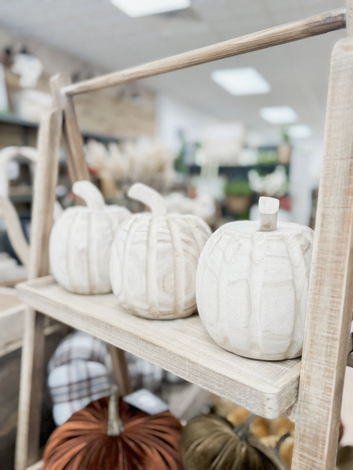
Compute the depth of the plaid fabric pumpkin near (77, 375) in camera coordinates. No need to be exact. About 108 cm.
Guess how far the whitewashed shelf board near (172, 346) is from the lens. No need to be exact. About 73 cm.
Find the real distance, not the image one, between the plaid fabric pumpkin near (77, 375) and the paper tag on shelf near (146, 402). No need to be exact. About 17 cm.
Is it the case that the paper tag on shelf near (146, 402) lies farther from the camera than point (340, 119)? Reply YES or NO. YES.
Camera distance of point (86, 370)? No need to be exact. About 109 cm.
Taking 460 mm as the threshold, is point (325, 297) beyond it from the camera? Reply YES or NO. YES.
